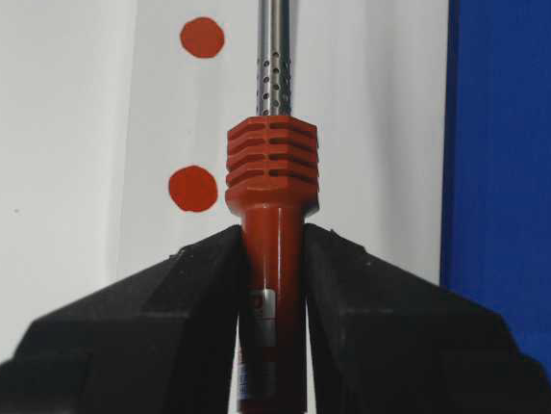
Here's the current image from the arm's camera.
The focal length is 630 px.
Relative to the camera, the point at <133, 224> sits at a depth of 10.0in.
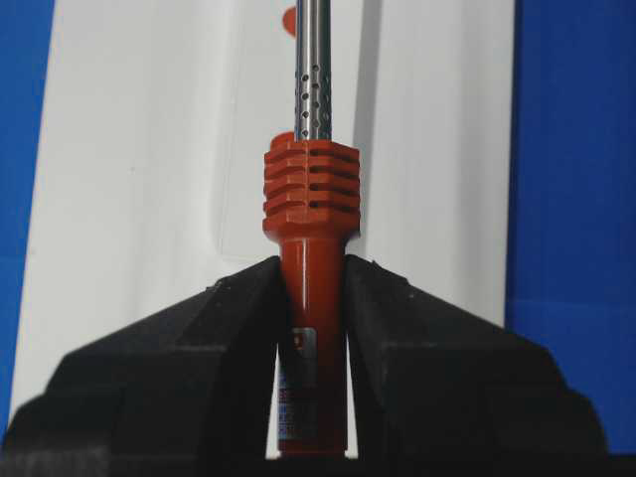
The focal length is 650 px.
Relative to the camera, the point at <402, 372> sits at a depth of 3.1in.
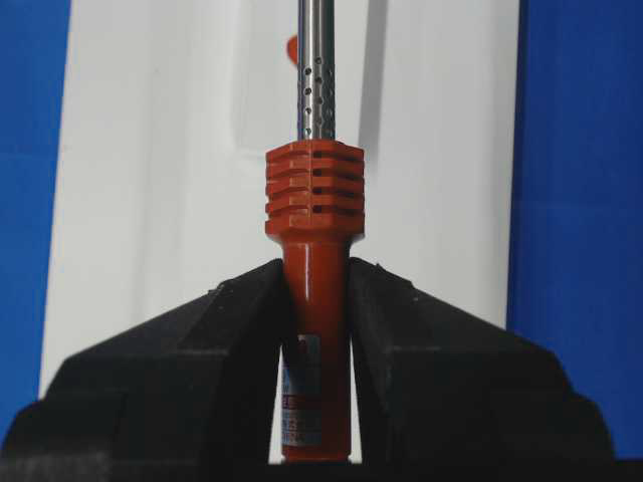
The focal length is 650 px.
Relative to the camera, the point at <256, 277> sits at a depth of 5.3in.
